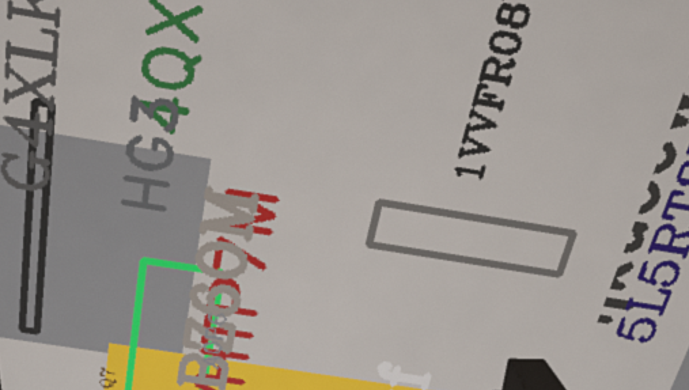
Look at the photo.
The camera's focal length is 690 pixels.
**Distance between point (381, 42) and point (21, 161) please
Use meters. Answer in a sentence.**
From point (381, 42) to point (21, 161) it is 0.086 meters.

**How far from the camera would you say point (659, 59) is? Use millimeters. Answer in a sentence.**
Point (659, 59) appears at a camera distance of 161 millimeters.

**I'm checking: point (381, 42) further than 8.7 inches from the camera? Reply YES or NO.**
NO

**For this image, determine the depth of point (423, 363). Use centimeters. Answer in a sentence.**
From where the picture was taken, point (423, 363) is about 18.0 centimeters away.

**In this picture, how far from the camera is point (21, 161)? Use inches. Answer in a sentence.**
Point (21, 161) appears at a camera distance of 5.9 inches.

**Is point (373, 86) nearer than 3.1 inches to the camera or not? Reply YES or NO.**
NO

